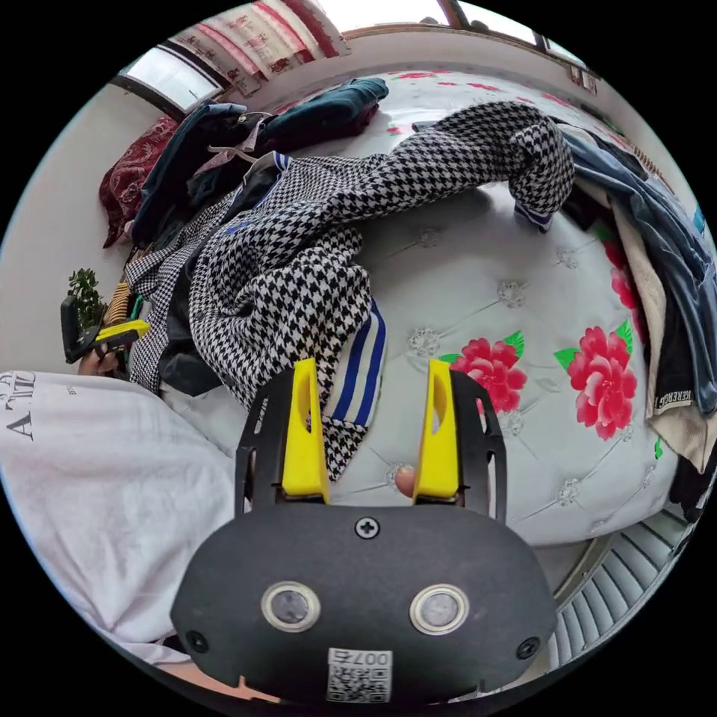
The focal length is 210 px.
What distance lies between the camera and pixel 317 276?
0.17m

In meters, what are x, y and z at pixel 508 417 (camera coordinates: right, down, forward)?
(0.138, 0.048, 0.165)

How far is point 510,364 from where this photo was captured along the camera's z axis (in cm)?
16.6

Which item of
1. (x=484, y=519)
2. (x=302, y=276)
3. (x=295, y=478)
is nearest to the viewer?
(x=484, y=519)

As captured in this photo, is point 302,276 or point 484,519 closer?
point 484,519

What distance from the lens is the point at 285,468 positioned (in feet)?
0.21

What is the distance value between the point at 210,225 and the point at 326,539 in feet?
1.90

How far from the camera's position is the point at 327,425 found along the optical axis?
0.20 meters

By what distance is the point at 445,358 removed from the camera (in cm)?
18.6

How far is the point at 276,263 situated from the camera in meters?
0.18

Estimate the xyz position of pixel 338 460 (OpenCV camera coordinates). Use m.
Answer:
(-0.023, 0.094, 0.199)

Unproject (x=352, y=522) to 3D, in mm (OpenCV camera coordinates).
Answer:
(-2, 40, 45)

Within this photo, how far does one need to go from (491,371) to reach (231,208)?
1.720 ft

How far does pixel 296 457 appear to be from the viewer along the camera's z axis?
69 mm

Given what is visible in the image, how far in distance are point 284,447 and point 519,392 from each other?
0.20 metres

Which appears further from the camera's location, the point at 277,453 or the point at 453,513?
the point at 277,453

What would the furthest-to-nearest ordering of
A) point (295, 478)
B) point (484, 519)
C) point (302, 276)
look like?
1. point (302, 276)
2. point (295, 478)
3. point (484, 519)

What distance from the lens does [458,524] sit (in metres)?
0.04

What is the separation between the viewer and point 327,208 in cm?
16.5

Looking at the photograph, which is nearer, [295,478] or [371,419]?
[295,478]

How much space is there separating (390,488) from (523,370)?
0.567 feet

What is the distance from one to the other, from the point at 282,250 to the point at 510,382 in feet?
0.81

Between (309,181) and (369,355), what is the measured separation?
0.30 metres
